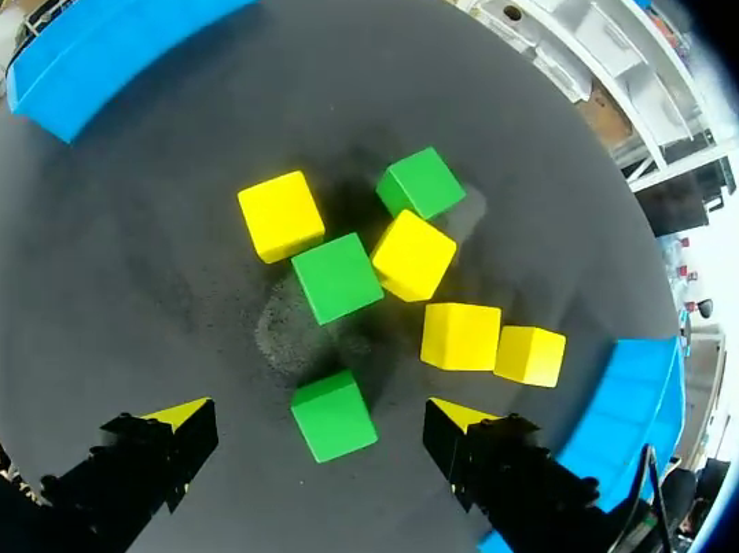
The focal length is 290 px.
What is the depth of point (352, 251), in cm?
11.5
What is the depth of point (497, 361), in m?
0.145
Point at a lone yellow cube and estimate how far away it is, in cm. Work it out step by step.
Position in the image: (282, 216)
Endpoints: (247, 230), (317, 204)
Span in pixels = √((317 − 247)² + (230 − 204)²) = 75 px
Real span ≈ 3.1 cm
Depth = focal length × real span ÷ span in pixels = 290 × 3.1 ÷ 75 = 12.0 cm
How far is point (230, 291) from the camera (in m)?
0.140
